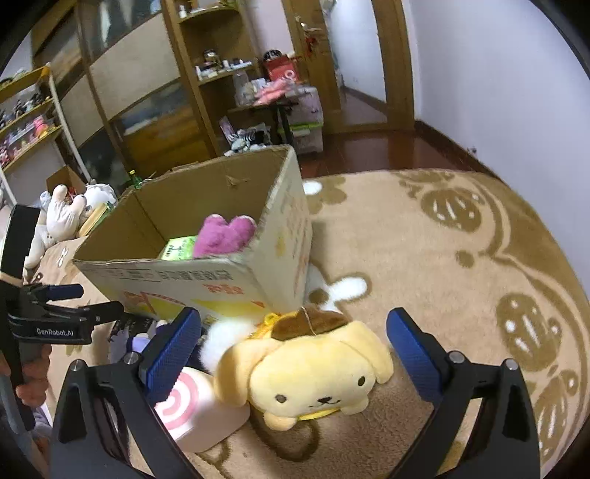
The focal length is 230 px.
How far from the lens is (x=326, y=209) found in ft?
0.950

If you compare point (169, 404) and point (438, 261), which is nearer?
point (169, 404)

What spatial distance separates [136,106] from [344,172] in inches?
55.98

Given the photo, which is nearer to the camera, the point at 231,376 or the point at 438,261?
the point at 231,376

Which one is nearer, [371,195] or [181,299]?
[181,299]

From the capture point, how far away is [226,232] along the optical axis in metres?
0.210

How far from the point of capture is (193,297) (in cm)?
14.2

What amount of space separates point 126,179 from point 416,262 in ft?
6.250

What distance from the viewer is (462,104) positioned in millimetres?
925

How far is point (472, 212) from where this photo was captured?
0.751 feet

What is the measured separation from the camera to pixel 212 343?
0.147 m

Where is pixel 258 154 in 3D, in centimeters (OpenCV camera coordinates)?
(-3.5, -9.0, 21.2)

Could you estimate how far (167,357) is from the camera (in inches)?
2.74

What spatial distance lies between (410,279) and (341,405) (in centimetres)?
13.0

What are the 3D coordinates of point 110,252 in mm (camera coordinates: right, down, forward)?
(-236, 10, 222)

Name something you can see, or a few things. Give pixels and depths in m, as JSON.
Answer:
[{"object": "yellow dog plush", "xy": [313, 368], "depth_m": 0.110}, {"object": "cardboard box", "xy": [207, 272], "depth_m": 0.116}, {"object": "pink swirl roll plush", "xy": [195, 409], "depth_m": 0.104}, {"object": "flowered beige rug", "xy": [460, 276], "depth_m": 0.174}, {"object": "green tissue pack", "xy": [179, 248], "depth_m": 0.252}]

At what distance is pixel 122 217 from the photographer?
0.803 ft

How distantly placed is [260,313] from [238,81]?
1.211 m
